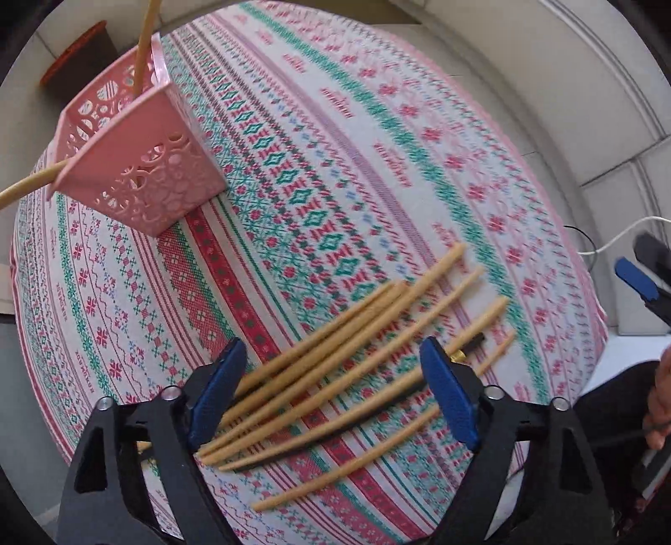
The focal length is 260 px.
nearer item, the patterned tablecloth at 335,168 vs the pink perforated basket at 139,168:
the pink perforated basket
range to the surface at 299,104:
17cm
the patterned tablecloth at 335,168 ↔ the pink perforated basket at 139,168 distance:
12cm
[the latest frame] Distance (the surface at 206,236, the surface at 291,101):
12cm
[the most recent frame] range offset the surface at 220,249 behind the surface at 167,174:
5cm
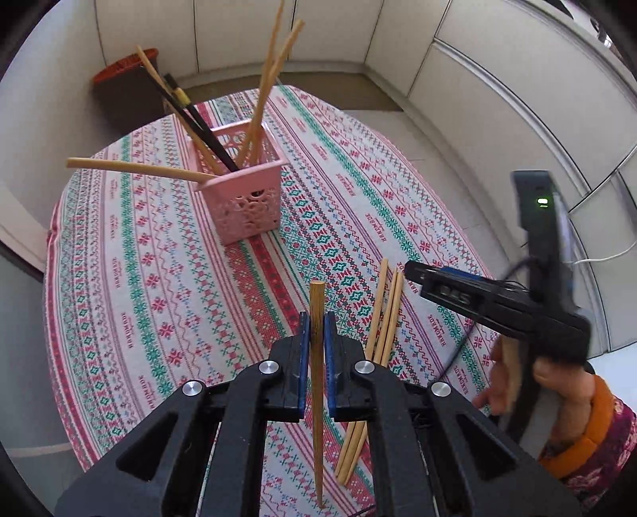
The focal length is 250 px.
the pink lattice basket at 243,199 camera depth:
20cm
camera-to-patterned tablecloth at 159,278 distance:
23cm
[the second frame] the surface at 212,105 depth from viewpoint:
34cm
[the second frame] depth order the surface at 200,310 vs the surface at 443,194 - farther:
the surface at 443,194
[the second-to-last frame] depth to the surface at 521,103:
45cm
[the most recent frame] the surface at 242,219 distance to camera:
23cm
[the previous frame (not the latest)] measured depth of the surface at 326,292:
15cm
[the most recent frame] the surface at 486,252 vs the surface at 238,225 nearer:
the surface at 238,225
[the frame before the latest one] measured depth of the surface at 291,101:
17cm
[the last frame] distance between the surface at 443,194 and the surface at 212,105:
72cm
